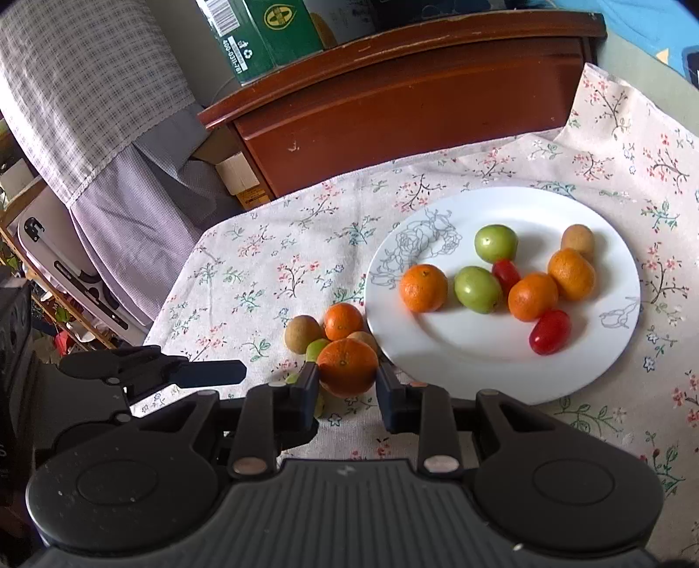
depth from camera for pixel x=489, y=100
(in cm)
28.9 centimetres.

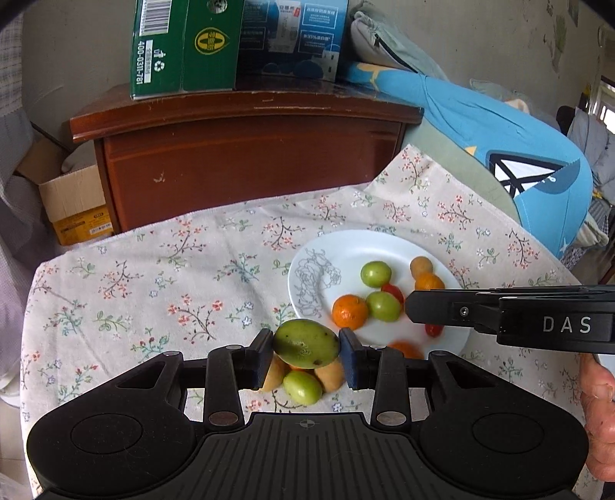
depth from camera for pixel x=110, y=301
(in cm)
24.6 centimetres.

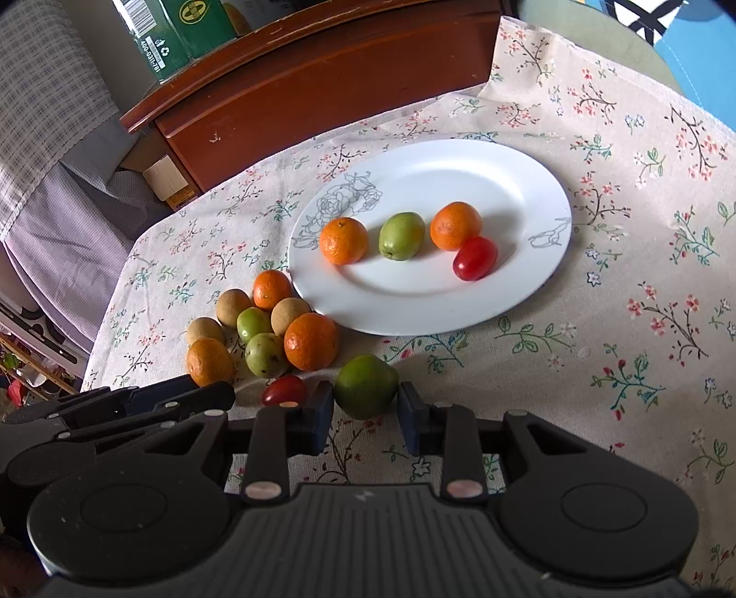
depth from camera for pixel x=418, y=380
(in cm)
17.6 centimetres.

